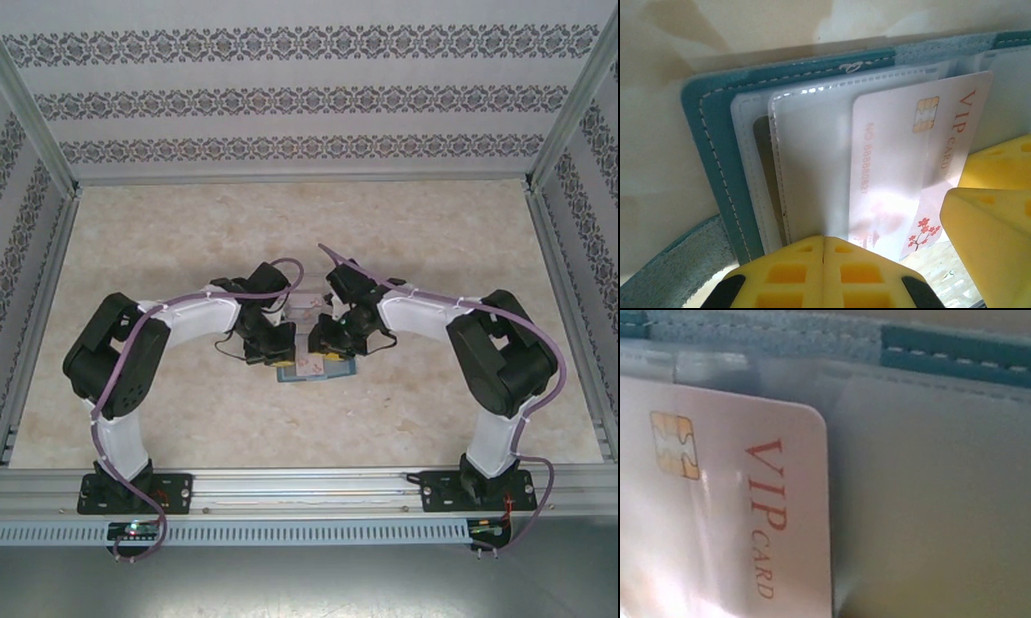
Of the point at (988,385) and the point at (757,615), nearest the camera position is the point at (988,385).
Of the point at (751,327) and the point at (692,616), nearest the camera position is the point at (751,327).
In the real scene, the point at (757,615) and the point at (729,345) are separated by 2 inches, point to point.
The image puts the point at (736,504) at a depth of 3 inches.
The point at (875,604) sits 4 inches from the camera.
